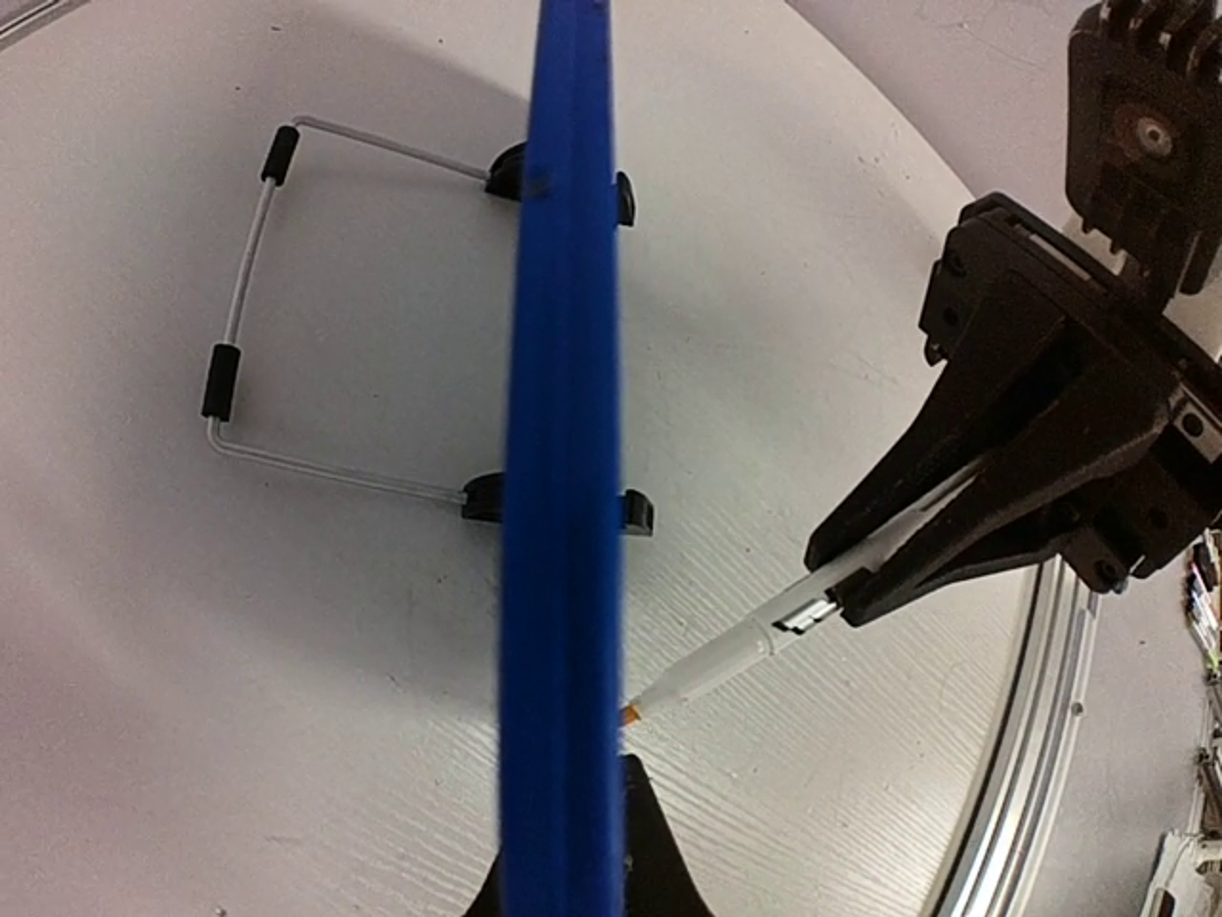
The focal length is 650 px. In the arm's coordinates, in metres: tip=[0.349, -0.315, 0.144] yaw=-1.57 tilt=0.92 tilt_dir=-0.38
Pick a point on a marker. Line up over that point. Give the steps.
Marker: pixel (804, 606)
Going straight down, the gripper lands at: (426, 729)
Error right in the image ≈ 0.047 m
Error up in the image ≈ 0.029 m
Image right, in the arm's axes = (cos(yaw), sin(yaw)) = (cos(-1.57), sin(-1.57)) = (0.001, -1.000)
Image up, in the arm's axes = (-sin(yaw), cos(yaw)) = (1.000, 0.001)
Move = error right · image right + error up · image up = 0.047 · (0.001, -1.000) + 0.029 · (1.000, 0.001) = (0.029, -0.047) m
Goal = tip + move = (0.349, -0.315) + (0.029, -0.047) = (0.378, -0.362) m
Distance to move = √(0.029² + (-0.047)²) = 0.055 m
Lined up before moving (within 0.02 m)? 0.055 ≥ 0.02, so no
